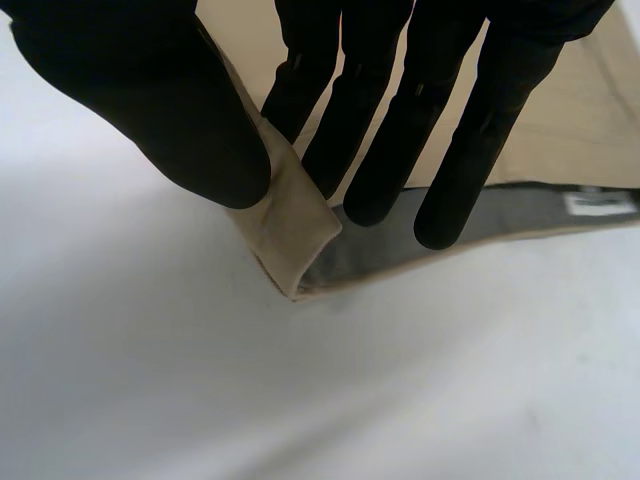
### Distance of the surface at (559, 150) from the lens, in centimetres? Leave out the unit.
28.8

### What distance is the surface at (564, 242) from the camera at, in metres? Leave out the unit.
0.264

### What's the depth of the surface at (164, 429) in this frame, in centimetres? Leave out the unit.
18.8

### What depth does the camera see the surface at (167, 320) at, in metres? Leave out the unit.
0.200

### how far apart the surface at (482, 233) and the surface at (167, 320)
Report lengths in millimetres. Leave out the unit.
191

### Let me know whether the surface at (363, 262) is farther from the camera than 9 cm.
Yes

